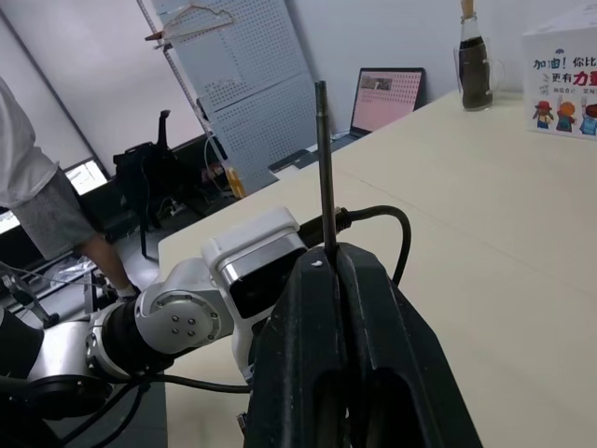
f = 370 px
1. Depth reading at the point at column 287, row 24? (Unit: metres) A rough figure will do.
1.38 metres
2. Give an estimate of the distance between the point at column 220, row 121 and the point at column 234, row 287. (Unit: metres) A rough figure will do.
1.41 metres
3. Would the point at column 555, row 67 be farther from the viewpoint than the point at column 220, row 121? Reply YES or NO.
NO
4. Please identify which of the point at column 569, row 83 and the point at column 229, row 290 is nearest the camera.
the point at column 229, row 290
5. Is the point at column 234, row 287 nearer the camera than the point at column 361, row 214 is? Reply YES or NO.
YES
